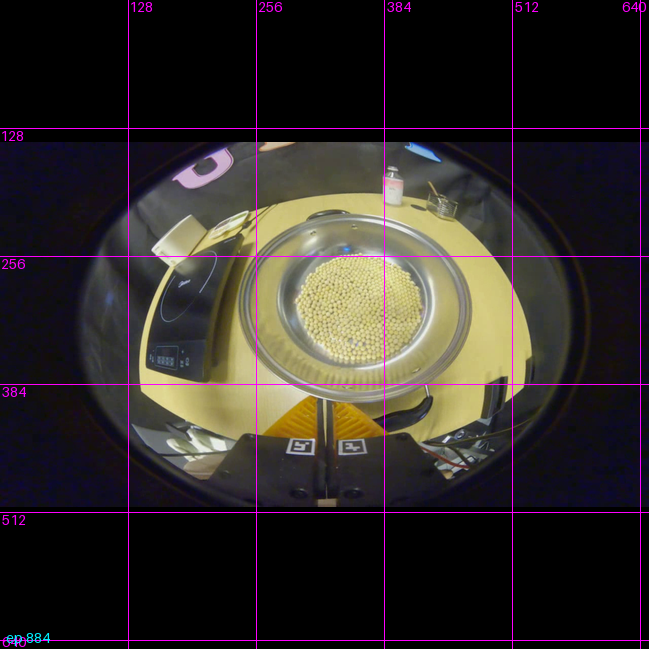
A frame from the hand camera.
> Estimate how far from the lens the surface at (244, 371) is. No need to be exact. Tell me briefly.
Close to 22 cm.
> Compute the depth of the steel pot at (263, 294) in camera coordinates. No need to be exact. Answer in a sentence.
It's about 20 cm away.
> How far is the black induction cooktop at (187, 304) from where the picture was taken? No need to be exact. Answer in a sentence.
The camera is 22 cm from the black induction cooktop at (187, 304).
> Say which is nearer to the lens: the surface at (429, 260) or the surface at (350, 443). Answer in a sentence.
The surface at (350, 443) is the nearer one.
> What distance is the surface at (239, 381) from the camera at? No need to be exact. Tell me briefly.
Somewhere near 22 cm.
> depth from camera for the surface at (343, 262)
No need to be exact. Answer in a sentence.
The surface at (343, 262) sits about 25 cm away.
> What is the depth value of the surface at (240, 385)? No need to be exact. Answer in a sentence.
The surface at (240, 385) sits about 22 cm away.
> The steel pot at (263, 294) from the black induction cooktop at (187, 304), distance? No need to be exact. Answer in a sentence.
It comes to 18 cm.
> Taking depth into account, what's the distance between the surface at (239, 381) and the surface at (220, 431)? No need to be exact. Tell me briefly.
Approximately 13 cm.
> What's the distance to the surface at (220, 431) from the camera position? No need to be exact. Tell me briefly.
About 19 cm.
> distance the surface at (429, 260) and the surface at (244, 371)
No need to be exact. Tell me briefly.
~34 cm
